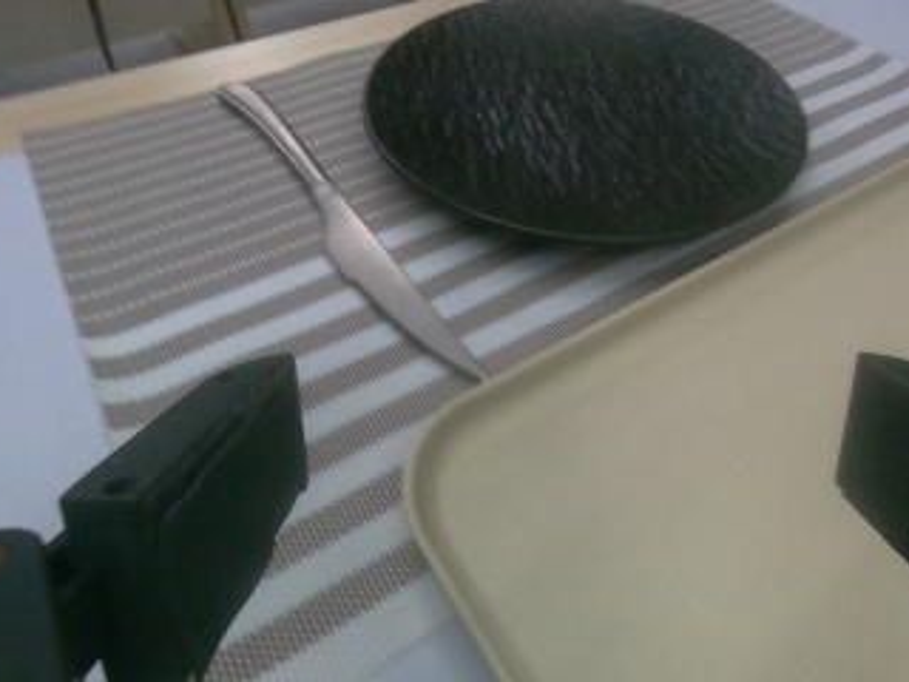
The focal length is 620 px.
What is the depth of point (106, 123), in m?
0.300
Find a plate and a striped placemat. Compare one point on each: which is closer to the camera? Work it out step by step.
Plate: pixel (580, 117), depth: about 30.4 cm
Striped placemat: pixel (203, 282), depth: about 24.0 cm
Comparison: 24.0 < 30.4
Closer: striped placemat
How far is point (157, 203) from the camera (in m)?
0.267
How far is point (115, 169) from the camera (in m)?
0.280
